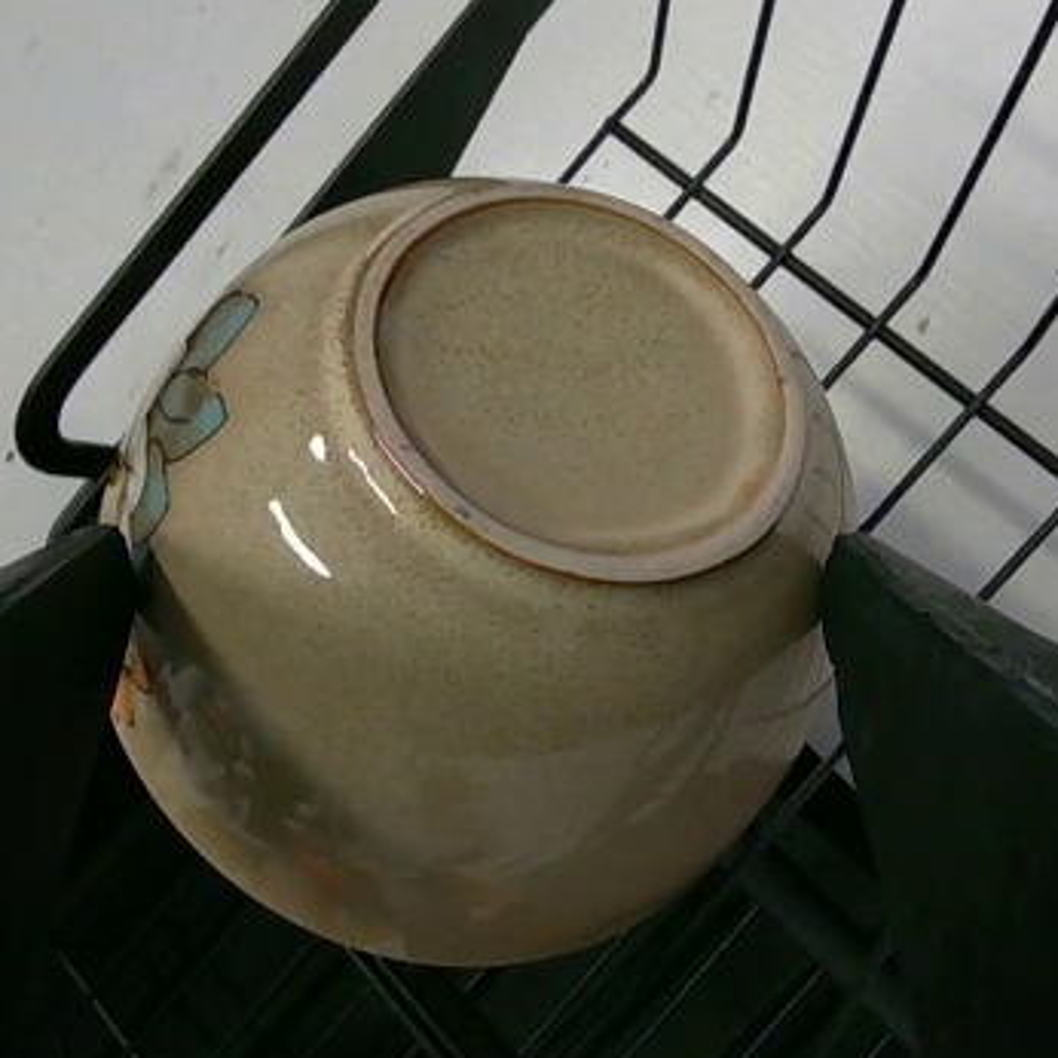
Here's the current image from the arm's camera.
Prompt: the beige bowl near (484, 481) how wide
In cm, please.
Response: About 9.5 centimeters.

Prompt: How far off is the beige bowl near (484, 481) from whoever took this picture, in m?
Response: About 0.136 meters.

